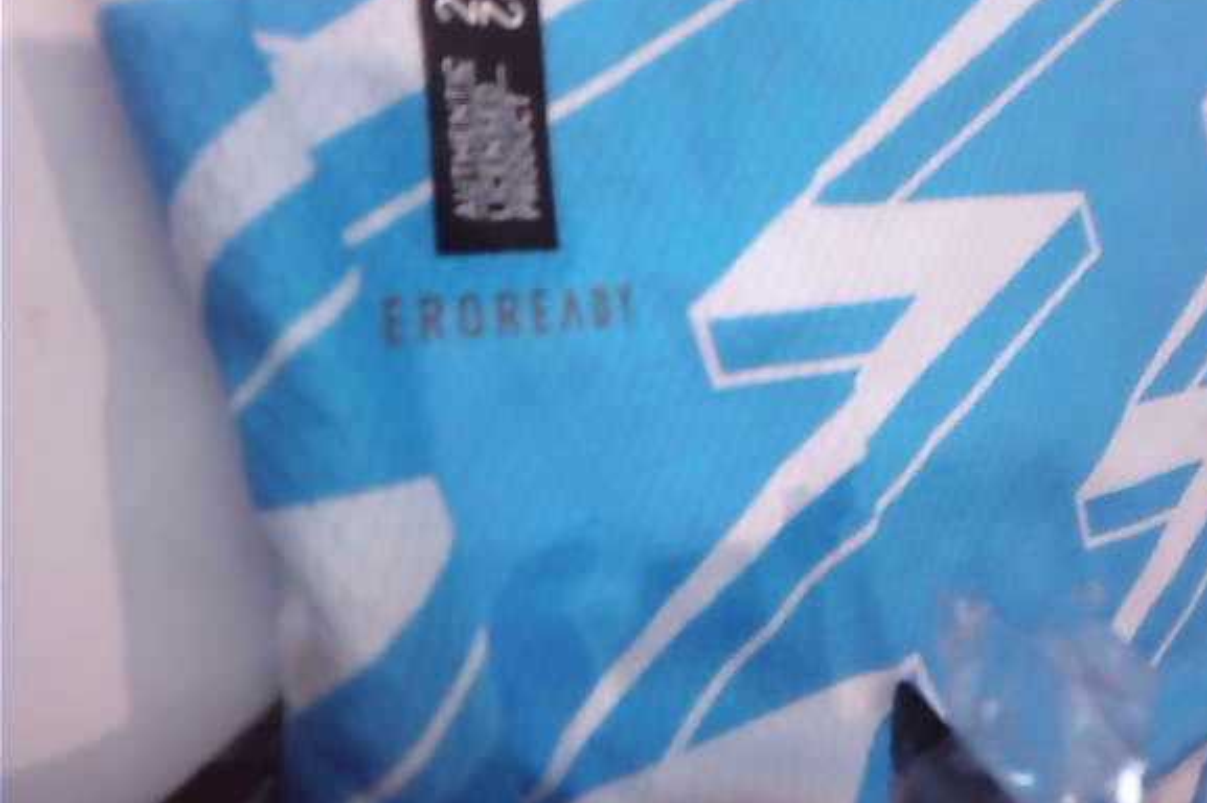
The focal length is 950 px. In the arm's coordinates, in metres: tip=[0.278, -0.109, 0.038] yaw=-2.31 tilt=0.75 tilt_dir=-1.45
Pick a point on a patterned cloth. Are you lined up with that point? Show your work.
Patterned cloth: pixel (835, 258)
Going straight down, the gripper lands at: (504, 656)
Offset right in the image ≈ 0.051 m
Offset up in the image ≈ 0.054 m
Image right, in the arm's axes = (cos(yaw), sin(yaw)) = (cos(-2.31), sin(-2.31)) = (-0.674, -0.739)
Image up, in the arm's axes = (-sin(yaw), cos(yaw)) = (0.739, -0.674)
Move = offset right * image right + offset up * image up = 0.051 * (-0.674, -0.739) + 0.054 * (0.739, -0.674) = (0.006, -0.074) m
Goal = tip + move = (0.278, -0.109) + (0.006, -0.074) = (0.284, -0.183) m
Distance to move = sqrt(0.006^2 + (-0.074)^2) = 0.074 m
Lined up (within 0.02 m)? 0.074 >= 0.02, so no
